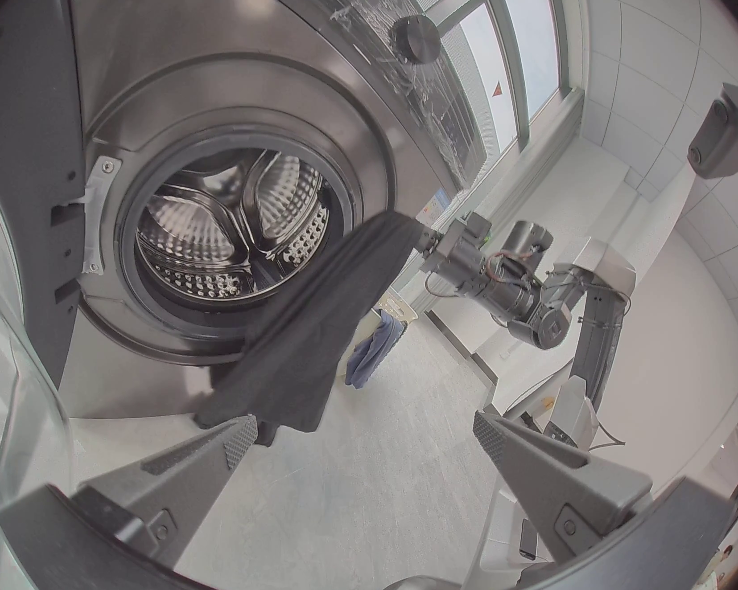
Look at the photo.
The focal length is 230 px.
camera depth of the garment at (315, 325): 29 cm
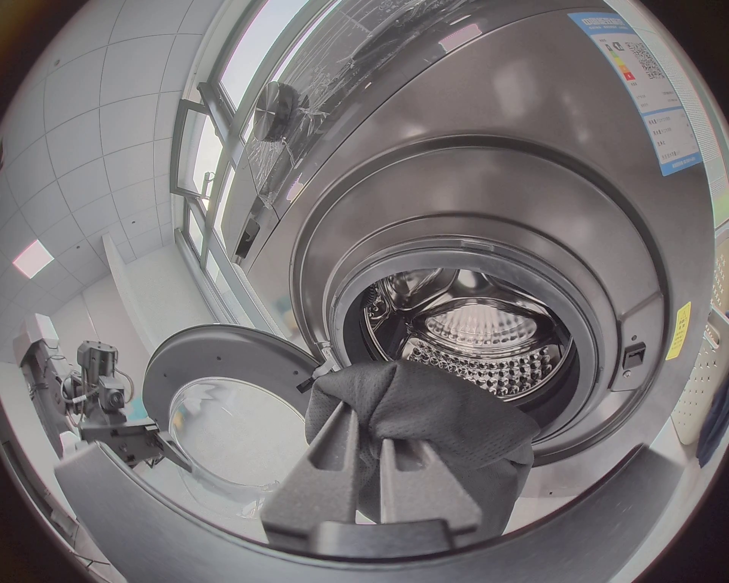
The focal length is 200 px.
camera depth of the steel drum at (470, 334): 47 cm
